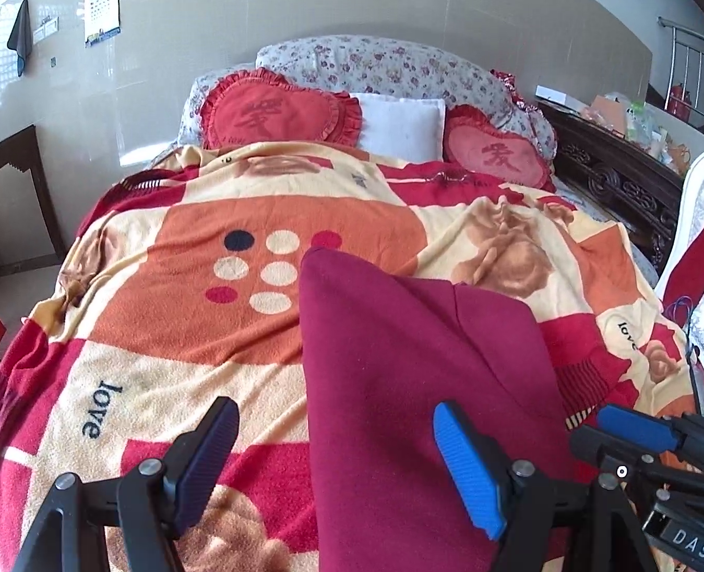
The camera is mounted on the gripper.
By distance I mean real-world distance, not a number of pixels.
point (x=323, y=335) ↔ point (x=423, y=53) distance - 1.051 metres
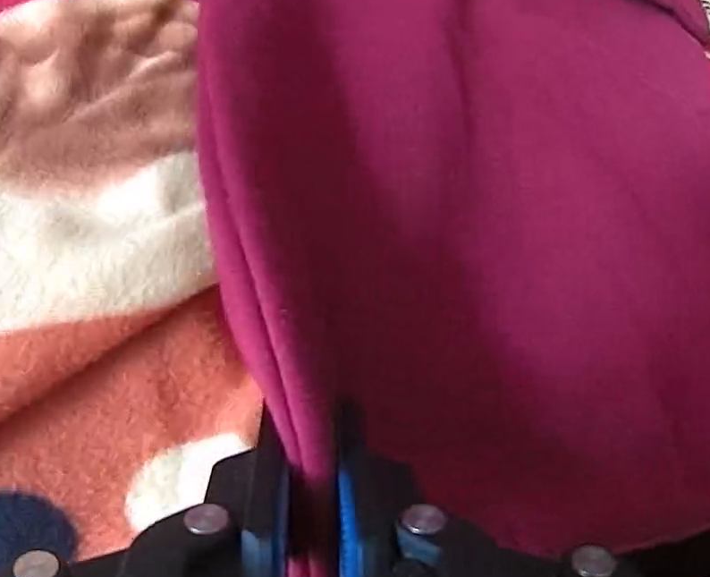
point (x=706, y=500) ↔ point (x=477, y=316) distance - 0.134 metres
